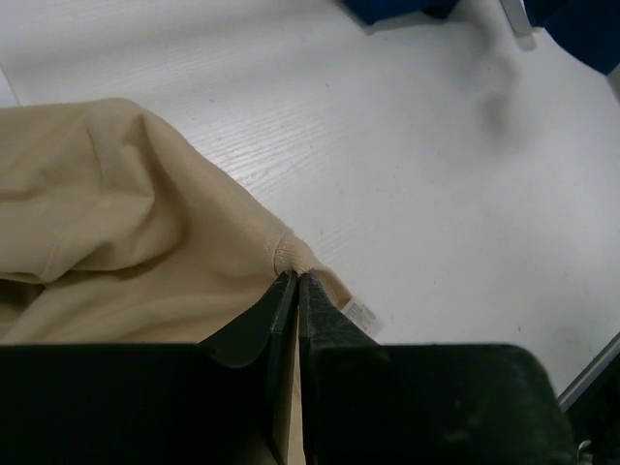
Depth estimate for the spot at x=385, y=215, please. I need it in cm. 32.3 cm.
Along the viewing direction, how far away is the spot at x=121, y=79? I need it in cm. 26.9 cm.
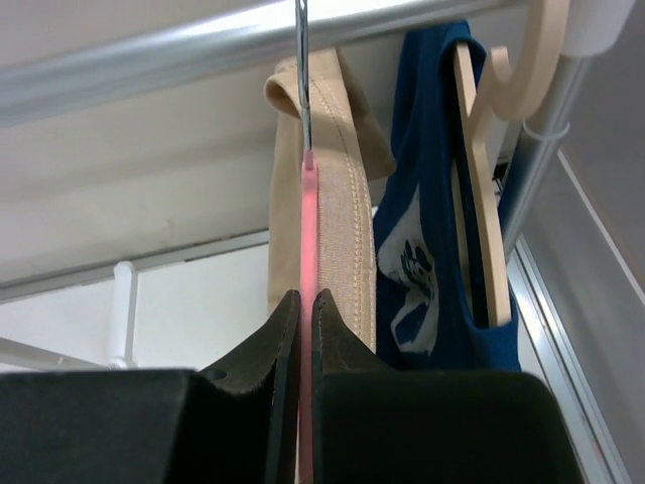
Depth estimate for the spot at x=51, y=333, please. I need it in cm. 65.0 cm.
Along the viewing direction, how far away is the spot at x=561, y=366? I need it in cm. 53.1 cm.
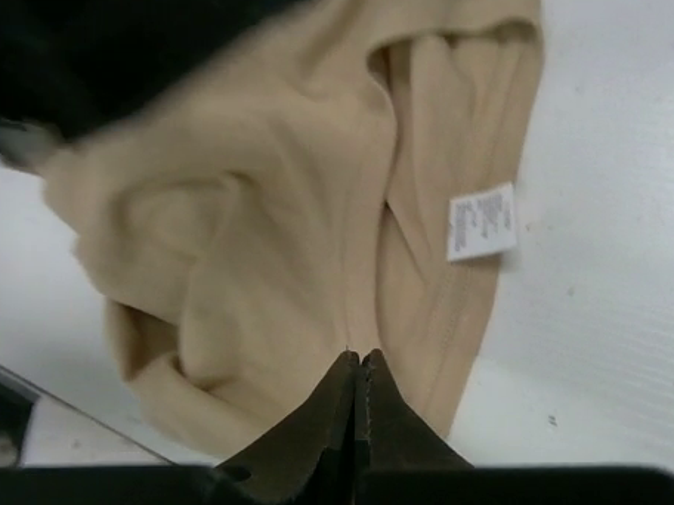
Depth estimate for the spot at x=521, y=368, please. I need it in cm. 24.4 cm.
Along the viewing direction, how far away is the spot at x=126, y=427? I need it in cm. 36.2 cm.
